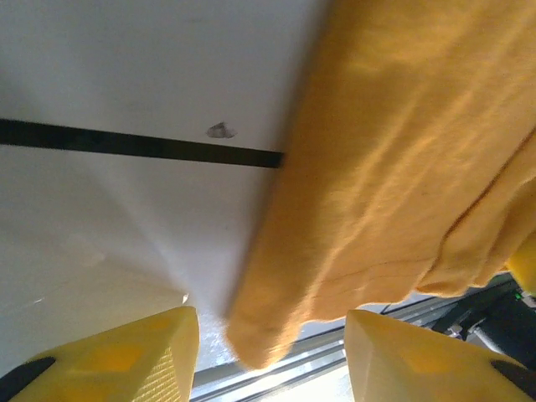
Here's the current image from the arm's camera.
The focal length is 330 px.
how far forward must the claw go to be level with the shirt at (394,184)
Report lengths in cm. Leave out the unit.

2

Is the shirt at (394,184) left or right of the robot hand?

right

